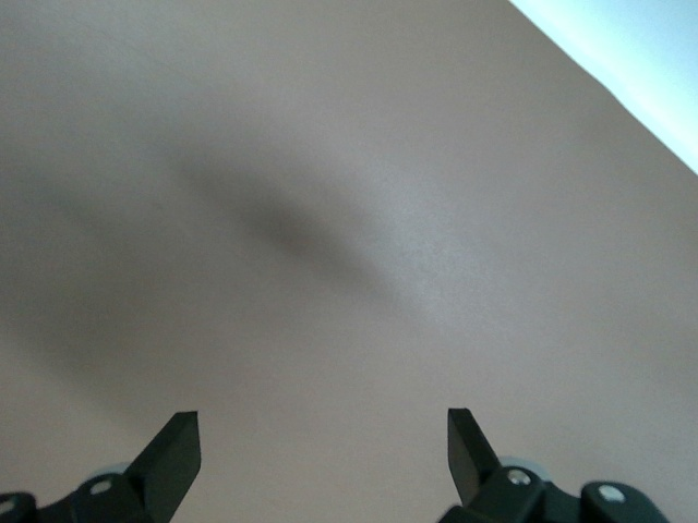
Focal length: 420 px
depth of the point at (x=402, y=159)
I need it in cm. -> roughly 35.2 centimetres
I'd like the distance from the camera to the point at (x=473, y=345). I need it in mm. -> roughly 372 millimetres
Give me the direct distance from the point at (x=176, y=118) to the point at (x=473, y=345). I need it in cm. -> roughly 31.9 centimetres
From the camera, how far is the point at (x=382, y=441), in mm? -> roughly 383 millimetres
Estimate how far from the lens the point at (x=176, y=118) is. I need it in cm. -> roughly 34.7 centimetres
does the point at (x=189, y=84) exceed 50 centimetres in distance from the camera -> no
